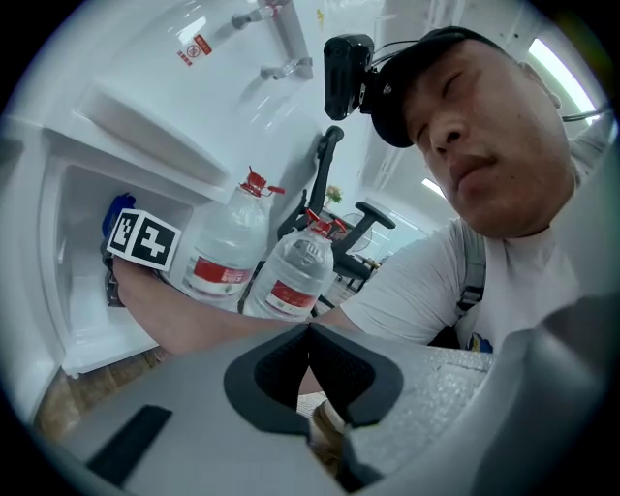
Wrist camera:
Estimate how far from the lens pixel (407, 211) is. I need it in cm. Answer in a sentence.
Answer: I'd say 400.7 cm.
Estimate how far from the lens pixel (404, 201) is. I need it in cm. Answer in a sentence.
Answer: I'd say 402.4 cm.
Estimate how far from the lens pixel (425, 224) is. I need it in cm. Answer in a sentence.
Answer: I'd say 380.8 cm.
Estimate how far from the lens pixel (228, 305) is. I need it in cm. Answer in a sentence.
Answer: I'd say 41.6 cm.
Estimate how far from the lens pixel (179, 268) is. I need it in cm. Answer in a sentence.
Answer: I'd say 25.1 cm.
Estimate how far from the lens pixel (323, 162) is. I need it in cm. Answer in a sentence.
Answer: I'd say 76.6 cm.
